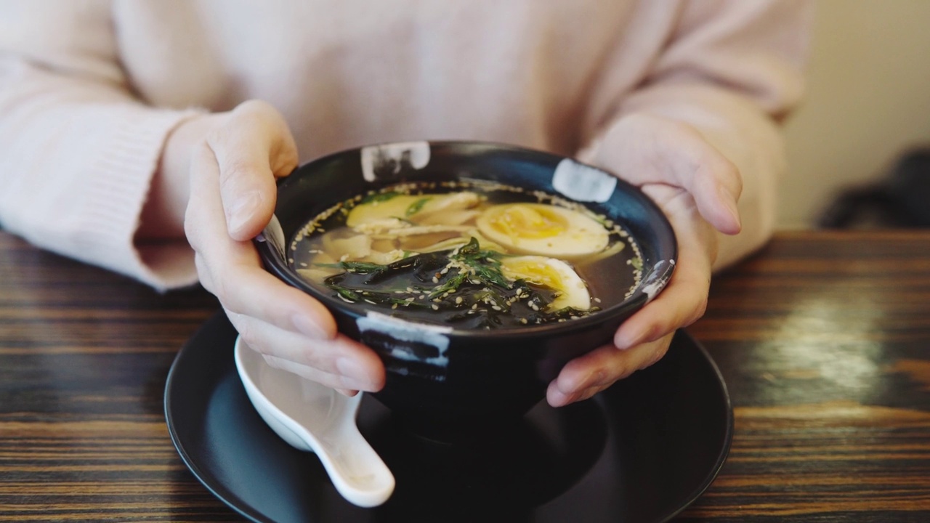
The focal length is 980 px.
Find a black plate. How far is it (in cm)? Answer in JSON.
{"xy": [481, 466], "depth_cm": 36.2}
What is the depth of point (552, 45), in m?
0.617
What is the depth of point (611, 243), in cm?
42.7
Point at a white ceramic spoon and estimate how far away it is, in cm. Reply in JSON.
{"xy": [317, 426], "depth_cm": 36.2}
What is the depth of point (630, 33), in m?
0.630
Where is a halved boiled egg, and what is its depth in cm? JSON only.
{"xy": [543, 230], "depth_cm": 43.9}
